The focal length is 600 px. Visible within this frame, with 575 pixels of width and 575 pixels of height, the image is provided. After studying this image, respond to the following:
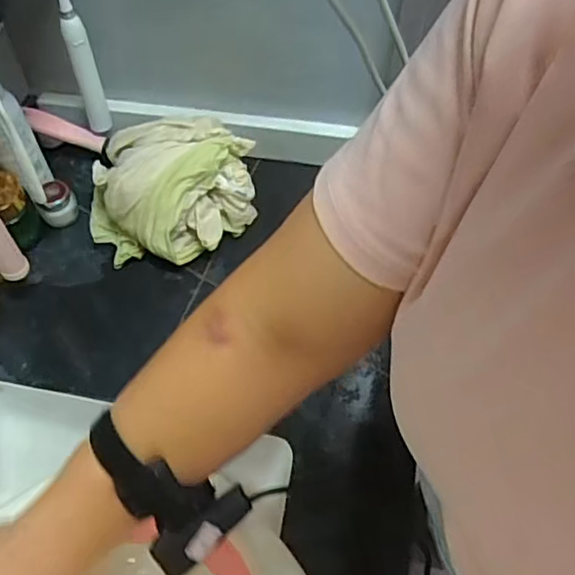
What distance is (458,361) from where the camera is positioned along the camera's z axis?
26.4cm

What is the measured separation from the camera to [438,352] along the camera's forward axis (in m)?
0.273

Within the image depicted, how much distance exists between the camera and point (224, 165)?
59.5 cm

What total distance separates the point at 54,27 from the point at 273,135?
0.270m

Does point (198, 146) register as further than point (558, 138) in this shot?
Yes

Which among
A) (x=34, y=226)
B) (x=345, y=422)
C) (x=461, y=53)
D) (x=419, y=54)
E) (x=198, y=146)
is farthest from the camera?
(x=34, y=226)

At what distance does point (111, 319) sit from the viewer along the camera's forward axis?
0.645m

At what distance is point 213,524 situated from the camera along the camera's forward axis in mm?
374

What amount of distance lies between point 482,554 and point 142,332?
1.523 feet

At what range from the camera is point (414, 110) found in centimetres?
26.4

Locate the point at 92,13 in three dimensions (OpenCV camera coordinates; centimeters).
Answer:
(-20.0, -28.1, 60.5)

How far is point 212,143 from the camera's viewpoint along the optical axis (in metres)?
0.583

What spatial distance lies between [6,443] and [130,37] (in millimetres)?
446

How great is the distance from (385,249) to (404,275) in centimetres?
1.8

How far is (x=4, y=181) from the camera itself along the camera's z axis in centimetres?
59.5

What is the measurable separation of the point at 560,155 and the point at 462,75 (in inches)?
2.15

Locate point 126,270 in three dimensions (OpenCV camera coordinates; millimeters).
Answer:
(-170, -18, 620)

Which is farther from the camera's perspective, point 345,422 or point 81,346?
point 81,346

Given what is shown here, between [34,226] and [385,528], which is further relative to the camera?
[34,226]

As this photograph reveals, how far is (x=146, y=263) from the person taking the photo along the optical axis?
2.028 ft

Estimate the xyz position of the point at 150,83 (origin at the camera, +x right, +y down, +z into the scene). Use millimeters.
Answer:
(-162, -241, 700)

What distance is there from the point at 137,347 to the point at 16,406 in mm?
146

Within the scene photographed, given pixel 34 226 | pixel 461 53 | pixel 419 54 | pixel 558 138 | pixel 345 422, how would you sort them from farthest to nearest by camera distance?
pixel 34 226
pixel 345 422
pixel 419 54
pixel 461 53
pixel 558 138
